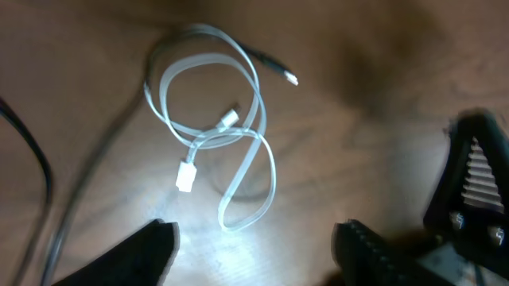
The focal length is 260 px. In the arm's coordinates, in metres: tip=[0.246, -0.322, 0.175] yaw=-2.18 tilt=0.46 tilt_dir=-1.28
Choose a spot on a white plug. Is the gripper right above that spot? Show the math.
White plug: pixel (186, 174)
Going straight down, the gripper lands at: (204, 159)
Gap right in the picture ~ -0.017 m
Gap up in the picture ~ -0.016 m
Picture right, in the arm's axes = (cos(yaw), sin(yaw)) = (cos(-2.18), sin(-2.18)) = (-0.572, -0.820)
Picture up, in the arm's axes = (-sin(yaw), cos(yaw)) = (0.820, -0.572)
Move = gap right * picture right + gap up * picture up = -0.017 * (-0.572, -0.820) + (-0.016) * (0.820, -0.572) = (-0.003, 0.023) m
Target = tip + move = (0.246, -0.322) + (-0.003, 0.023) = (0.243, -0.299) m
Length of the move = sqrt((-0.003)**2 + 0.023**2) = 0.023 m
Lined up (within 0.02 m)? 0.023 >= 0.02, so no
